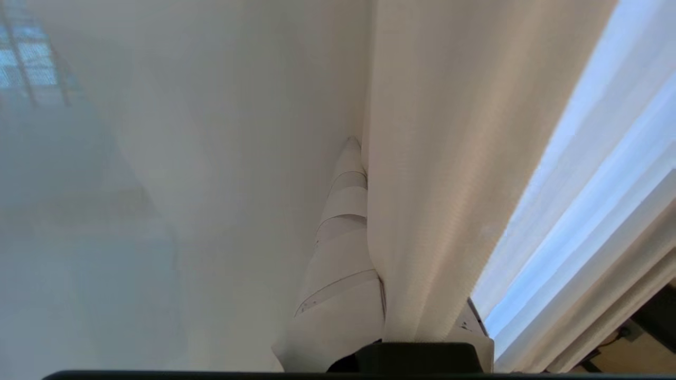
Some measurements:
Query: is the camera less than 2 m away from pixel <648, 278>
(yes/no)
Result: Yes
